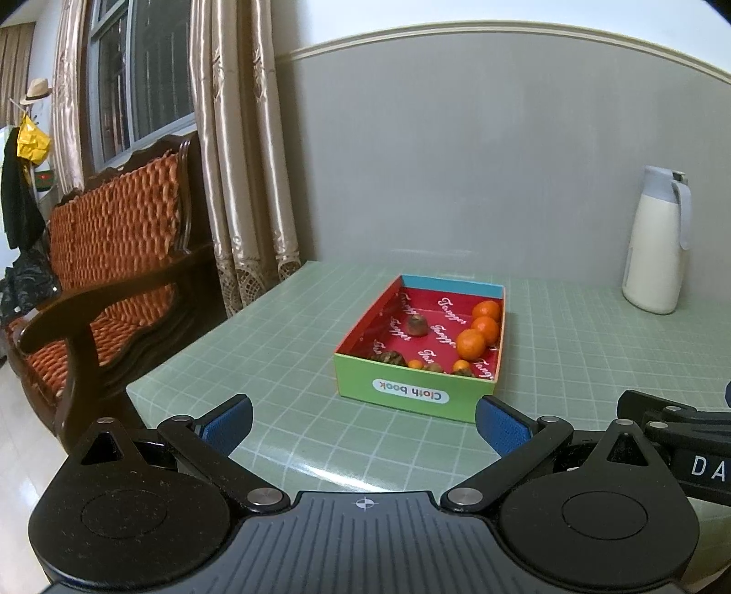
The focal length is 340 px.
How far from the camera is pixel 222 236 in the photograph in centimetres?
75.4

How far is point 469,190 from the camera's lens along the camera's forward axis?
0.663m

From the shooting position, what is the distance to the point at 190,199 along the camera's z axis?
79.2cm

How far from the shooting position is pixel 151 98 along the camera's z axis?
3.692 ft

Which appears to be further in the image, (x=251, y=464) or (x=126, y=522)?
(x=251, y=464)

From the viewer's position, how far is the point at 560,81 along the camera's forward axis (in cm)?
47.7

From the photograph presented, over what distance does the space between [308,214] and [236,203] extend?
19.7cm

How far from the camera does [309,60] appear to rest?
2.157ft

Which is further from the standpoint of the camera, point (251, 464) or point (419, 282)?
point (419, 282)

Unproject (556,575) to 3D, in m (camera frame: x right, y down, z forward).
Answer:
(0.030, 0.041, 0.035)

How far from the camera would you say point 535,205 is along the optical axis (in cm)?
61.6

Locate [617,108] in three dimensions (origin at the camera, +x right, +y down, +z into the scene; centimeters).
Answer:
(50.8, -41.3, 44.4)

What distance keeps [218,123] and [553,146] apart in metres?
0.731

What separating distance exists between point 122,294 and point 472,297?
2.273 feet

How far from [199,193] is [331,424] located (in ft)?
2.469

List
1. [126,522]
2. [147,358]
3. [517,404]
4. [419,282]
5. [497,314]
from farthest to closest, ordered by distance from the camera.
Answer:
[147,358]
[419,282]
[497,314]
[517,404]
[126,522]

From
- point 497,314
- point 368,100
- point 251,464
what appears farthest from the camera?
point 368,100

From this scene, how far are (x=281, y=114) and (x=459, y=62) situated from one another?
17.93 inches

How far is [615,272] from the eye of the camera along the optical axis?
0.589 m

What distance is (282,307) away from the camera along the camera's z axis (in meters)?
0.594

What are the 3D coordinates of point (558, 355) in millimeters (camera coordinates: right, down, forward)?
(268, 56, 413)

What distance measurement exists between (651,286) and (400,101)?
2.070 ft
